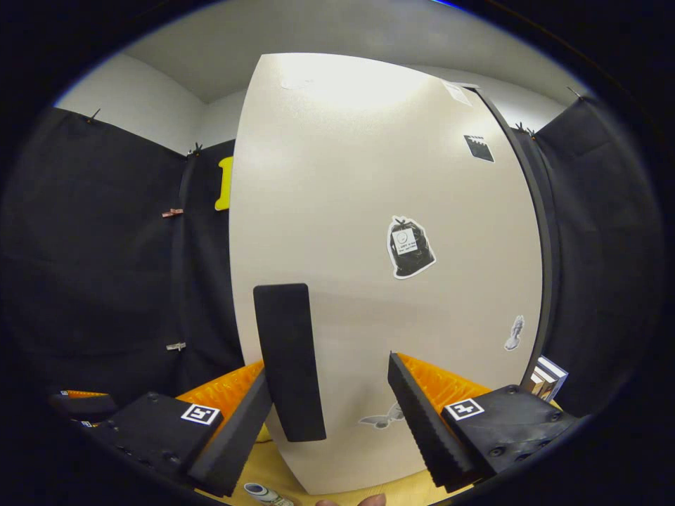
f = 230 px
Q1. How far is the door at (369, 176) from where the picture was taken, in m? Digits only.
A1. 0.173

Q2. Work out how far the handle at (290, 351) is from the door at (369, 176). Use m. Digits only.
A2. 0.157

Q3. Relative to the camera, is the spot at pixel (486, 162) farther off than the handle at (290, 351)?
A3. yes

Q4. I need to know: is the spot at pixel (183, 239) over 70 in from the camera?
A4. no

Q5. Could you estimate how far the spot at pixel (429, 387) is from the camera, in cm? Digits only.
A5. 9.0

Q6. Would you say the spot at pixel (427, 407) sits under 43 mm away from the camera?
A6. no

